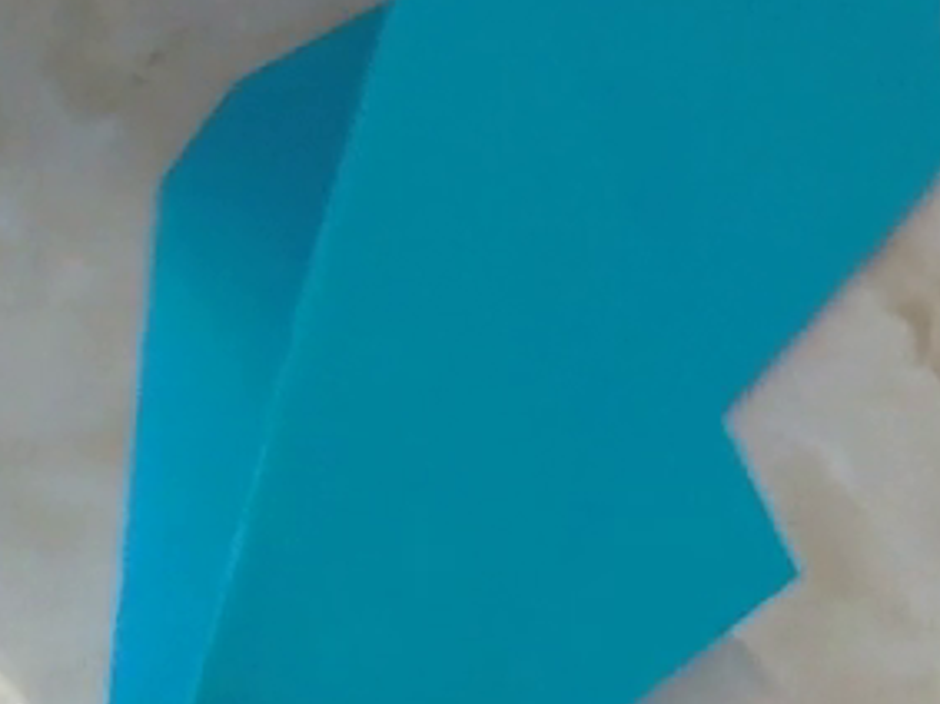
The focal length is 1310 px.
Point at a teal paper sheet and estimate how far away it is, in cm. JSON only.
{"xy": [450, 363], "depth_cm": 13.9}
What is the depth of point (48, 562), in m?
0.17
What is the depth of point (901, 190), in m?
0.23
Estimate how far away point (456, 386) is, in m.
0.14
